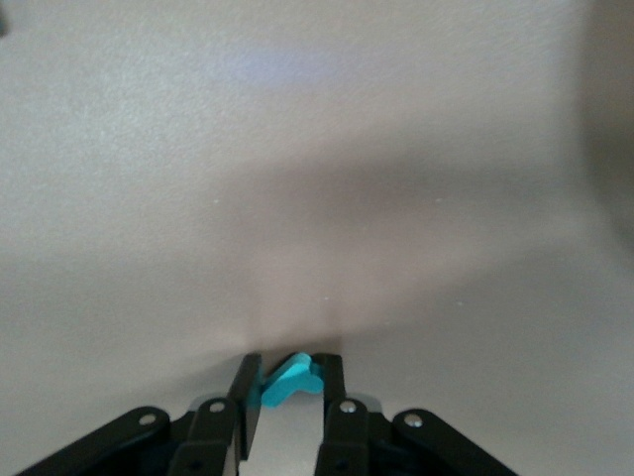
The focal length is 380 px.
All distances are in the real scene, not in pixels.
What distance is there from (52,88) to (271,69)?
0.257ft

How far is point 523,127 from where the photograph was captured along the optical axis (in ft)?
0.449

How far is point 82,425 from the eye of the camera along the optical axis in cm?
16.8

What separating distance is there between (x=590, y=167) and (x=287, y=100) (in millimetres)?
113

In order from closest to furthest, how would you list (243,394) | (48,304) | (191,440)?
(191,440), (243,394), (48,304)

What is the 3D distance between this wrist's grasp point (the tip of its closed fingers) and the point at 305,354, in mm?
14

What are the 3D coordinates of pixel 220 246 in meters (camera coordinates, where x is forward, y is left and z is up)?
(0.148, 0.038, -0.003)

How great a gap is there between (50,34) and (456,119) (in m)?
0.144

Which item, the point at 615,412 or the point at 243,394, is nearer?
the point at 243,394

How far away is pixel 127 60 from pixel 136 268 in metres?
0.076

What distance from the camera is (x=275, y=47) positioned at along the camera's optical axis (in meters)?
0.131

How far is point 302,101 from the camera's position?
0.136 m

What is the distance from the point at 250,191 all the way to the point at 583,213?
12.7 cm

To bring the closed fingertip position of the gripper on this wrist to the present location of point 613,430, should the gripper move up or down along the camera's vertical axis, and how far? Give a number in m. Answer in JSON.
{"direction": "down", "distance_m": 0.025}

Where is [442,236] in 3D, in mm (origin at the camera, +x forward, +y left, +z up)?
(147, -47, 1)

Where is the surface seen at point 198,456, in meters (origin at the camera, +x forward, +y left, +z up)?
(0.090, 0.029, -0.051)

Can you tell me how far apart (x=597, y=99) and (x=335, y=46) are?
0.094 metres

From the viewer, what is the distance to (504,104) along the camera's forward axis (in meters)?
0.135

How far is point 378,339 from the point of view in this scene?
0.518ft

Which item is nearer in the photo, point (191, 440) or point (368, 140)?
point (191, 440)

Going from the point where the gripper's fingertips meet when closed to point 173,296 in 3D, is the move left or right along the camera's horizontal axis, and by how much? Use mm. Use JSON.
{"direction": "left", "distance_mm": 48}

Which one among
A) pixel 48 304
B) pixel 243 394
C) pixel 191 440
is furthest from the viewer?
pixel 48 304

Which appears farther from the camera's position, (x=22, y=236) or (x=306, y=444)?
(x=306, y=444)

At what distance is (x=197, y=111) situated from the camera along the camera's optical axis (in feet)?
0.448

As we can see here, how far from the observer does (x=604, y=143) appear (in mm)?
137

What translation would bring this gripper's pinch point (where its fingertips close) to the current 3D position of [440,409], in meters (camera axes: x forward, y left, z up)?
(0.002, -0.064, -0.014)

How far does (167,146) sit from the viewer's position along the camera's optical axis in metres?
0.139
